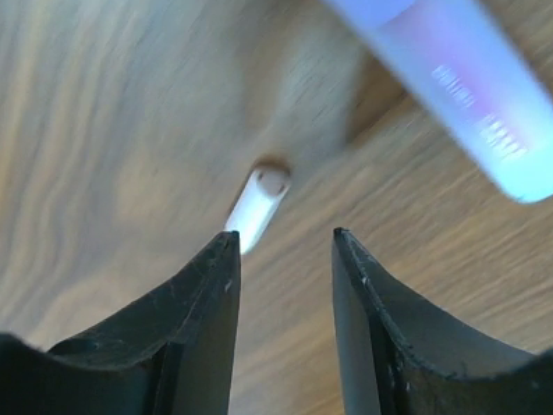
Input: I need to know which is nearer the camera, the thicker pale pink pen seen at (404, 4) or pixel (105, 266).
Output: thicker pale pink pen seen at (404, 4)
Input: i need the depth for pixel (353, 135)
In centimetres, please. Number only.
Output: 15
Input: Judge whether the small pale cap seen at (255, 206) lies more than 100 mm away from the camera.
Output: Yes
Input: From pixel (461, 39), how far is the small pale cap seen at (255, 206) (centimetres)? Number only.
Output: 8
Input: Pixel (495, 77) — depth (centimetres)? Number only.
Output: 12
